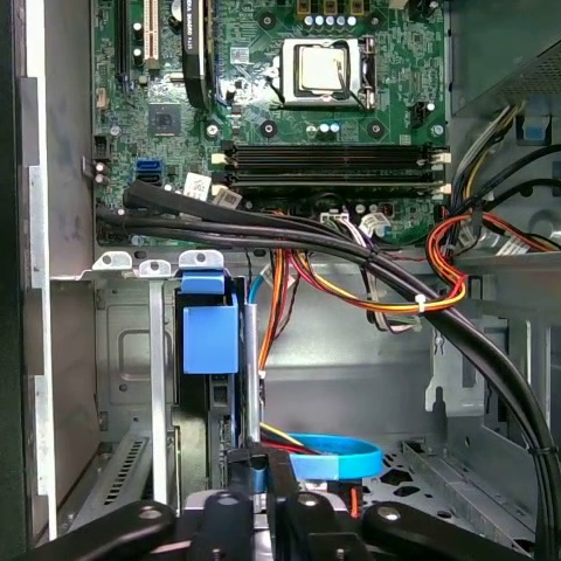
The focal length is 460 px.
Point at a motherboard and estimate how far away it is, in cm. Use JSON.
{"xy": [299, 108], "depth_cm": 31.6}
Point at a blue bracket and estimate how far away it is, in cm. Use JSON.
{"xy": [209, 326], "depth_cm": 17.8}
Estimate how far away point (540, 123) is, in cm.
33.2
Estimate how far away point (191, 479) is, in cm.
18.4
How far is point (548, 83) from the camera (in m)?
0.276
